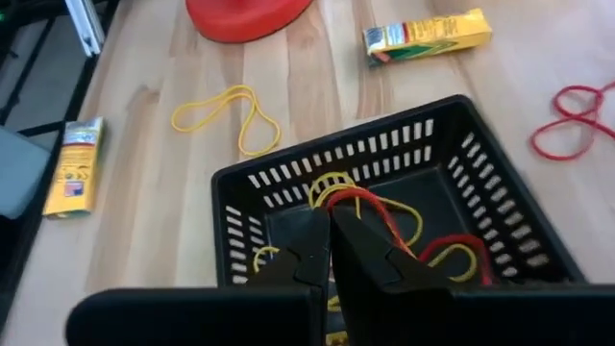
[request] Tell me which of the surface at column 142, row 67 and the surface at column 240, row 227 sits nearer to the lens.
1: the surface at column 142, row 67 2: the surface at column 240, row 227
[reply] 2
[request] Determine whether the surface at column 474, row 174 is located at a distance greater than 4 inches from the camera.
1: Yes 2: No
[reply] 1
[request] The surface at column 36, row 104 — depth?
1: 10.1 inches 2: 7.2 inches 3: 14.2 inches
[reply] 3
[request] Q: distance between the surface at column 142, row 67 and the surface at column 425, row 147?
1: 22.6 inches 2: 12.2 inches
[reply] 2
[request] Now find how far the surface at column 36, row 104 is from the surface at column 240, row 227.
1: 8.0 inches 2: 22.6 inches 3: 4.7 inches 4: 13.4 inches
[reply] 4
